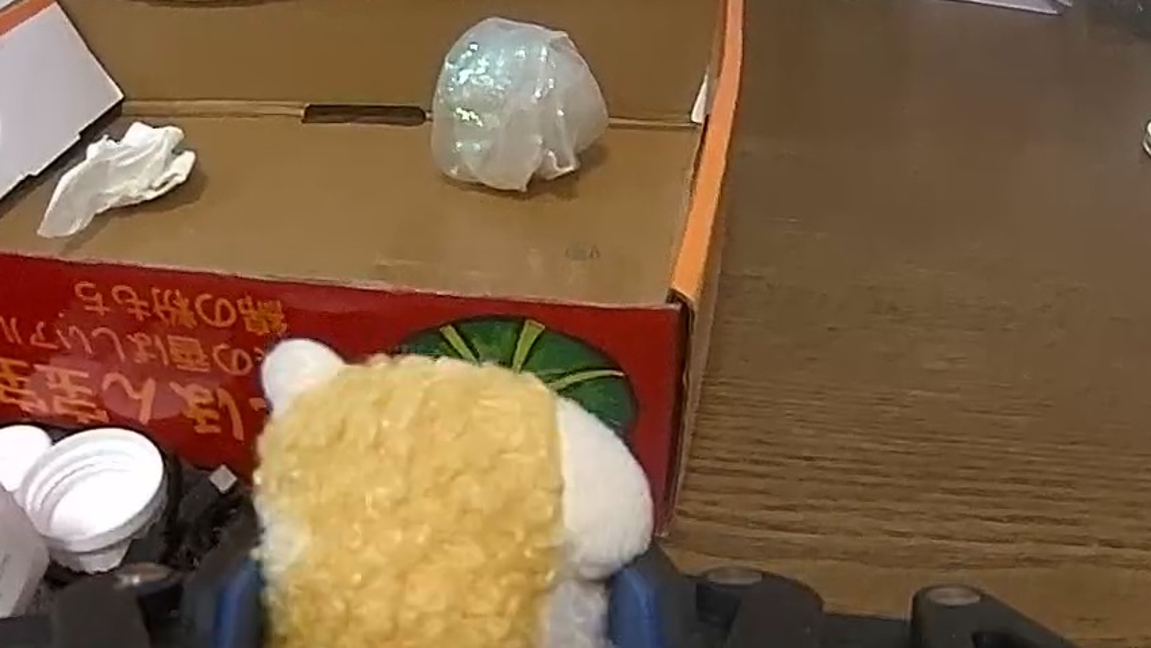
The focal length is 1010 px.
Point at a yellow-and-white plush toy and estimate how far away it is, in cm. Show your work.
Location: (448, 514)
Edge pixels: (264, 571), (611, 575)
Span in pixels = sqrt((611 - 264)^2 + (575 - 571)^2) = 347 px
True span ≈ 4.0 cm
Depth = focal length * true span / span in pixels = 1010 * 4.0 / 347 = 11.6 cm
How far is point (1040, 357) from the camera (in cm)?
26.8
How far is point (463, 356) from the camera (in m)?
0.213
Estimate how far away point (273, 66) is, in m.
0.447
